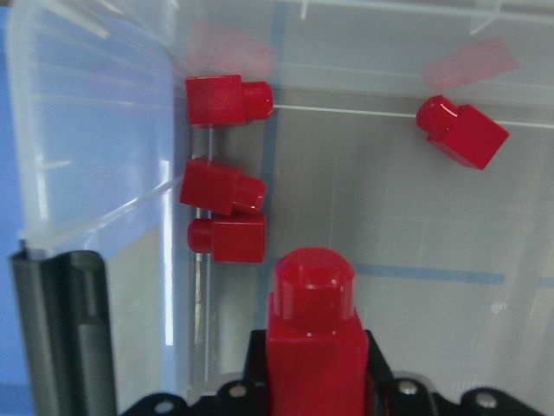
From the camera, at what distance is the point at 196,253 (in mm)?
328

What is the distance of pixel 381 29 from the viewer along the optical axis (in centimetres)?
16.3

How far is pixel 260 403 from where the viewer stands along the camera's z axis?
0.361ft

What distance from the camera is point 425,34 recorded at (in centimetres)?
16.5

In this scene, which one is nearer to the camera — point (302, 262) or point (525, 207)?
point (302, 262)

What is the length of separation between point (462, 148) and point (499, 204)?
0.255 feet

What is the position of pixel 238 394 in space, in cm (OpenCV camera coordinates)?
(-1.1, 5.0, 10.9)

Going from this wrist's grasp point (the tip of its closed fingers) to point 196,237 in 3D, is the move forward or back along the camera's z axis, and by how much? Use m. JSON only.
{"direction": "forward", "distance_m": 0.132}

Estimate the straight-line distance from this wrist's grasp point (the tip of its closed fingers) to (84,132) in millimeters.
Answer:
131

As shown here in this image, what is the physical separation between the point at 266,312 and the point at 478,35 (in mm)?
256

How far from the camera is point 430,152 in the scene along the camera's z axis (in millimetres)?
312

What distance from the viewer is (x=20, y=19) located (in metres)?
0.134

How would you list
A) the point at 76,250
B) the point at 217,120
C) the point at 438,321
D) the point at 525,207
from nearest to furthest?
the point at 76,250 → the point at 217,120 → the point at 525,207 → the point at 438,321

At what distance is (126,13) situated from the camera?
0.552 feet

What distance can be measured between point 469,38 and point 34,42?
0.166 metres

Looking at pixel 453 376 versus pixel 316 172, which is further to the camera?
pixel 453 376

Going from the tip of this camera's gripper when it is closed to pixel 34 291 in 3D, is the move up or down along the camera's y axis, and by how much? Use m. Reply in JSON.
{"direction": "up", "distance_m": 0.027}

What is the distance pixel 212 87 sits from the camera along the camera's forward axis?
0.865 feet

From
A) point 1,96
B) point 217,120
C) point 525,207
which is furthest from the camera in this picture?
point 525,207

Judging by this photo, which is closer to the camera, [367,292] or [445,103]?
[445,103]

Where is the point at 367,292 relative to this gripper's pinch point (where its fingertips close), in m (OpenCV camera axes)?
(0.062, 0.012, 0.179)

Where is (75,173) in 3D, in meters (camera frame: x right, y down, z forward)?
(-0.083, -0.015, 0.165)

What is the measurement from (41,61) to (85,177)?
49 millimetres

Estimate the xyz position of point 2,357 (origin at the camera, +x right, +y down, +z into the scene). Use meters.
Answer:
(-0.245, 0.130, 0.352)

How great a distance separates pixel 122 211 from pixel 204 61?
0.326 ft

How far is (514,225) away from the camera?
1.067 feet

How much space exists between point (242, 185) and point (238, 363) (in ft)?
0.548
